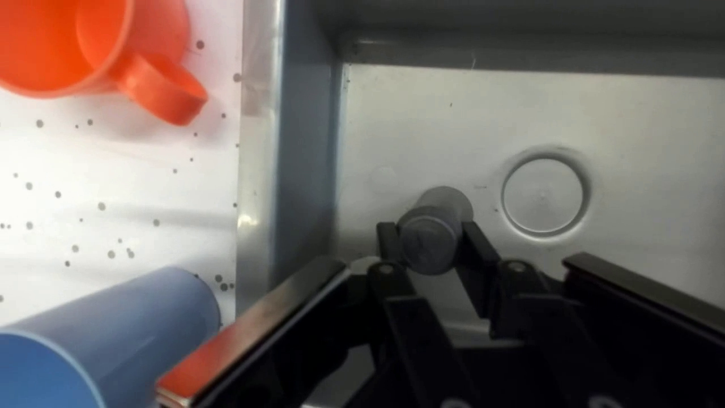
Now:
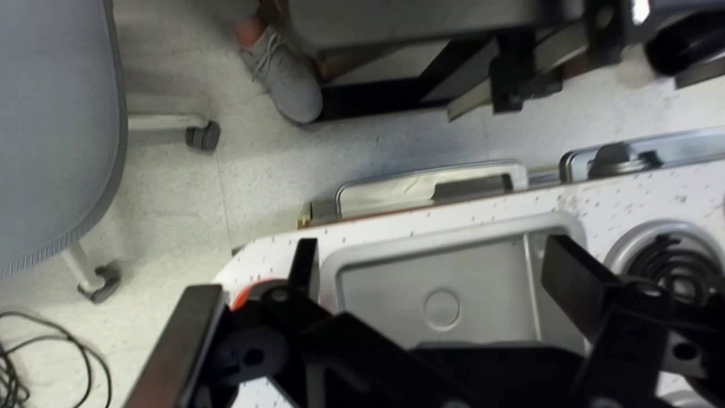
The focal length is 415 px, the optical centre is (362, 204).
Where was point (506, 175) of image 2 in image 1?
out of view
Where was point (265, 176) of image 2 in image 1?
hidden
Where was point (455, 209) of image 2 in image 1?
out of view
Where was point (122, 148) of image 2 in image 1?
out of view
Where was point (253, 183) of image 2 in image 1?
hidden
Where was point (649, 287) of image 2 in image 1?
on the gripper
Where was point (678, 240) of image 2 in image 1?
out of view
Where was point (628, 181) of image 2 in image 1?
out of view
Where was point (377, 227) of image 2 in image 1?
out of view
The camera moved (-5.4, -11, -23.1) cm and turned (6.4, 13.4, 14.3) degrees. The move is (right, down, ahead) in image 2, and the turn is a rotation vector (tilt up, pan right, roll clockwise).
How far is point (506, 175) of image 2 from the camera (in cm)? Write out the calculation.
In image 1: out of view, so can't triangulate
Depth ≈ 50.4 cm
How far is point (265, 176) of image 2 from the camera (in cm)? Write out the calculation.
In image 1: hidden, so can't triangulate
Depth ≈ 89.3 cm
